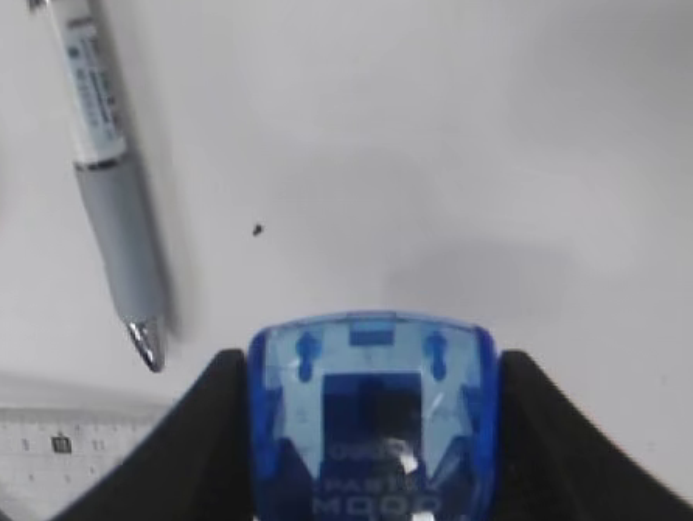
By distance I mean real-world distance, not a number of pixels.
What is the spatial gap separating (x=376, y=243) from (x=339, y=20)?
50 millimetres

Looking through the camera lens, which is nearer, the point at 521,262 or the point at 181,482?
the point at 181,482

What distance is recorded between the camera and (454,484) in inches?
4.24

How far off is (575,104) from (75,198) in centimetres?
11.5

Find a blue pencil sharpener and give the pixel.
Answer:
[372, 453]

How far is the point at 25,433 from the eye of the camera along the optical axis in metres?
0.21

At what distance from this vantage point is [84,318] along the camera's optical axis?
0.650 feet

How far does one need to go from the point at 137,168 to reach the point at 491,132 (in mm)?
80

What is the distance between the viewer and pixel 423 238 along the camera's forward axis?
6.70 inches

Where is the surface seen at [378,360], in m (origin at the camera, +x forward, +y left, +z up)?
(0.106, -0.004, -0.014)

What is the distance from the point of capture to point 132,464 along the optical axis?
8.7 centimetres

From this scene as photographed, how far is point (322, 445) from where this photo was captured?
0.11 m

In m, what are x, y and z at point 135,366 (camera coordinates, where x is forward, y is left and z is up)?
(0.203, 0.054, -0.027)

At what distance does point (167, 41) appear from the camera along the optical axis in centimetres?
15.9

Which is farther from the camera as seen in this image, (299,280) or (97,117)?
(299,280)

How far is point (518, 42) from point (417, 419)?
3.11 inches

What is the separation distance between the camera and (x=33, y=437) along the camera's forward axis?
0.704 ft
